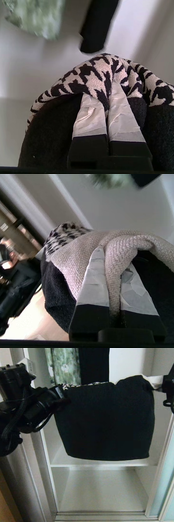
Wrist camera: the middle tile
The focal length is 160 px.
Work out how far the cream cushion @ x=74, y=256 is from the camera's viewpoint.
~5.7 inches
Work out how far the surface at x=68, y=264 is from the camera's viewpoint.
~5.6 inches
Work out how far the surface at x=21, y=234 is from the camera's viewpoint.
~24.9 inches
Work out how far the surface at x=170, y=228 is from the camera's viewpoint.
~29.9 inches
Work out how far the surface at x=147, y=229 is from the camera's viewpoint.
~27.4 inches
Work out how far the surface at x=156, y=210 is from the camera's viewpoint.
~27.6 inches
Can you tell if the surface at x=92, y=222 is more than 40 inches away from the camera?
nope
